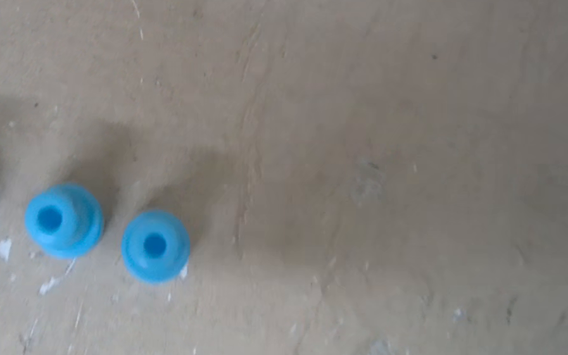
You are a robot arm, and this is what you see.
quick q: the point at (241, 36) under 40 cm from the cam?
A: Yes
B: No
A: Yes
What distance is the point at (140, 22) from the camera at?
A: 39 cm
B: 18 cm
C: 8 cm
B: 18 cm
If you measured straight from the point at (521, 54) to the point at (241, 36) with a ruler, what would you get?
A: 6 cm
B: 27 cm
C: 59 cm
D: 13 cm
D: 13 cm
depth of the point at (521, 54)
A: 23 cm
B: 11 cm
A: 23 cm
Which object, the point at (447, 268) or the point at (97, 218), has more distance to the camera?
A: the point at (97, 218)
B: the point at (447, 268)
B: the point at (447, 268)
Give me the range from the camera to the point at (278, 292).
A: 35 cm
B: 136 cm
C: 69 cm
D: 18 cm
D: 18 cm
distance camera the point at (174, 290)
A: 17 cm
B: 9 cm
A: 17 cm
